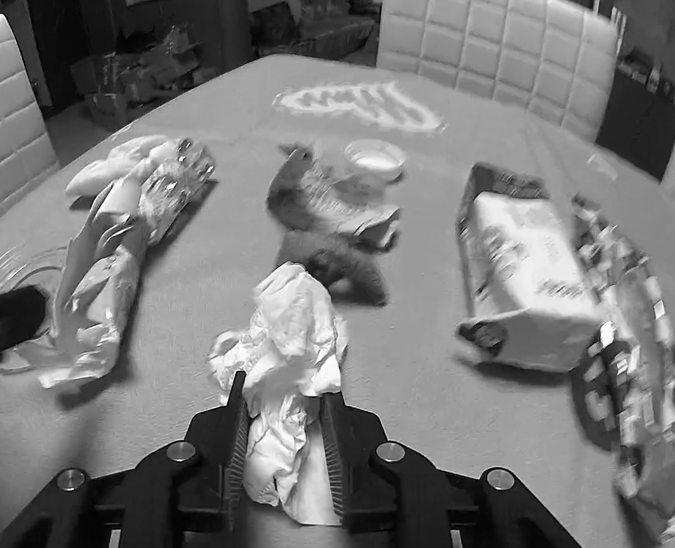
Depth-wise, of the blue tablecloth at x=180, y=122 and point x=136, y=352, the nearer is point x=136, y=352.
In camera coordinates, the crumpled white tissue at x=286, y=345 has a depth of 10.2 centimeters.
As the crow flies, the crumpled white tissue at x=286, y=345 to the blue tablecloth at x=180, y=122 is 27.6 centimeters.
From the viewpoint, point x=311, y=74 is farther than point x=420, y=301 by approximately 23.6 centimeters.
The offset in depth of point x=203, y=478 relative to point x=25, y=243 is -10.5 centimeters.
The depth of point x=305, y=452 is 10.3 centimeters.
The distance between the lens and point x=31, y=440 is 9.4 centimeters.
